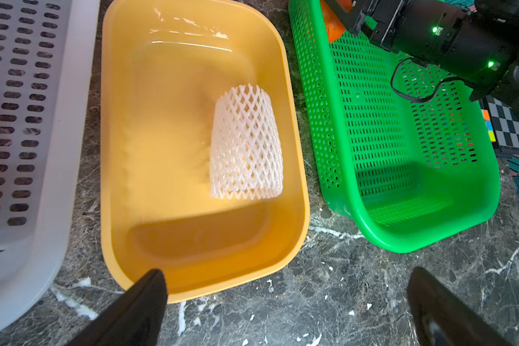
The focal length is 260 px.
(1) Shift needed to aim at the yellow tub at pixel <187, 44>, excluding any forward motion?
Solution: Left by 10.9 centimeters, then up by 4.3 centimeters.
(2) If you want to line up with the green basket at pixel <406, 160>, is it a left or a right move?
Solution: Right.
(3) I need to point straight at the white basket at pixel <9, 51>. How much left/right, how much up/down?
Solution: Left by 23.5 centimeters, then up by 5.0 centimeters.
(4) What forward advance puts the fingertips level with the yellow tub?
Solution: ~24.2 centimeters.
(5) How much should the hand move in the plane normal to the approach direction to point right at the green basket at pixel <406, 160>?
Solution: Right by 19.7 centimeters, then down by 13.1 centimeters.
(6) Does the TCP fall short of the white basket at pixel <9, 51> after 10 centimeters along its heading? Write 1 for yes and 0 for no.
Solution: 1
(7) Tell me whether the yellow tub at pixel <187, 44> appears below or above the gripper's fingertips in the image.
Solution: Above.
